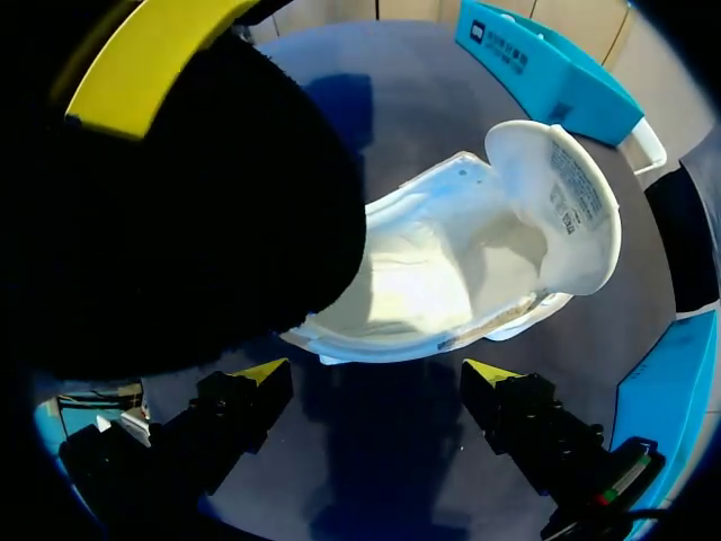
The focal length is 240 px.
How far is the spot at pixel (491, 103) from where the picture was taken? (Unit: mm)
Looks like 267 mm.

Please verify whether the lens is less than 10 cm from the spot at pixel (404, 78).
no

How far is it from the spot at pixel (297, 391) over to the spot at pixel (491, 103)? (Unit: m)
It's about 0.461 m.

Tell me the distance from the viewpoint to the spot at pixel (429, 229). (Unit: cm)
I'd estimate 14.8 cm.

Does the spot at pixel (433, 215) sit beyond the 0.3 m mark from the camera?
no

